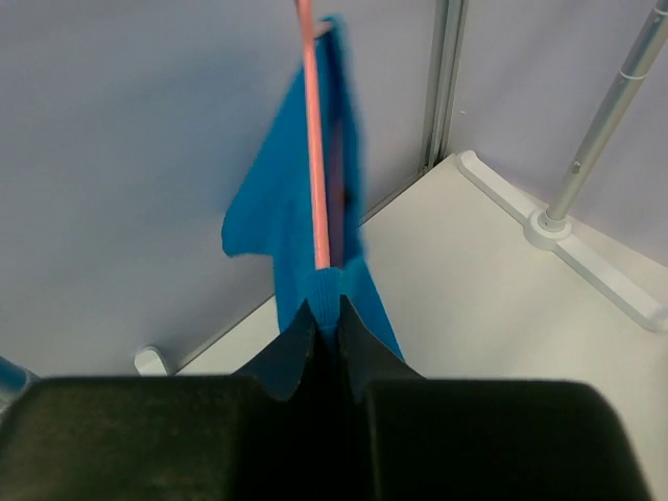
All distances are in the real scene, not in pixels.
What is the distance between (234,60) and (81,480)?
0.401 meters

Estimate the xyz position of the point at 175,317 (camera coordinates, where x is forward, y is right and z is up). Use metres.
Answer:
(0.518, -0.204, -0.081)

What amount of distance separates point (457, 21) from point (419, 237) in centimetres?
29.4

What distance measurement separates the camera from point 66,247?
36.3 cm

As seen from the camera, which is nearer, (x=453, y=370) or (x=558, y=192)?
(x=453, y=370)

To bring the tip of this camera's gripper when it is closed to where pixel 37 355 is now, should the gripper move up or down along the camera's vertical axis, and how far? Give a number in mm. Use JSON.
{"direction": "down", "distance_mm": 83}

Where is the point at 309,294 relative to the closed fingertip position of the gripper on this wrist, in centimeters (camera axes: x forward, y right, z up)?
(-2.6, -0.6, 0.7)

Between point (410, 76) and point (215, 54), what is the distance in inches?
12.02

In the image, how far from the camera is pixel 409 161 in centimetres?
70.1

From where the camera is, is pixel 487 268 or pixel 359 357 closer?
pixel 359 357

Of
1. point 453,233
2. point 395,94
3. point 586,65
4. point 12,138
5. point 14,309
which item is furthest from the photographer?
point 453,233

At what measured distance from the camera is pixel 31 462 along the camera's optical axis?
0.029 meters

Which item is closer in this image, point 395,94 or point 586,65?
point 586,65

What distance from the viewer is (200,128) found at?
389 millimetres

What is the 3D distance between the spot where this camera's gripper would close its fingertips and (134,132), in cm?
28.9

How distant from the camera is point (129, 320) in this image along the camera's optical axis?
18.38 inches

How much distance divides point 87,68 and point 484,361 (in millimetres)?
488

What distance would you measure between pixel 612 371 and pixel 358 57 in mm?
470

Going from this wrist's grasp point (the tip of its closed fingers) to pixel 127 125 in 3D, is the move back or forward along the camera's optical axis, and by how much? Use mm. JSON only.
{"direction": "forward", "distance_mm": 190}

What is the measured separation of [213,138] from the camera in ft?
1.325

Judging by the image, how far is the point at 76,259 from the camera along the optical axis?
0.377 m

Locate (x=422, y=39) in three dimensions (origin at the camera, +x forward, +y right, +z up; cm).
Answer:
(53.5, 11.5, 28.5)

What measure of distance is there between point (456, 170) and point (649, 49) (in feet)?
1.114

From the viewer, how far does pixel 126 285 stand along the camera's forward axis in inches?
17.11

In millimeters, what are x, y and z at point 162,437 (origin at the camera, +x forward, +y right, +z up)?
(30, -13, -14)

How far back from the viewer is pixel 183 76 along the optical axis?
349 millimetres

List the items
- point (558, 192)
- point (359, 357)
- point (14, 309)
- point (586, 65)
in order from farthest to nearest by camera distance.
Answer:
point (558, 192), point (586, 65), point (14, 309), point (359, 357)
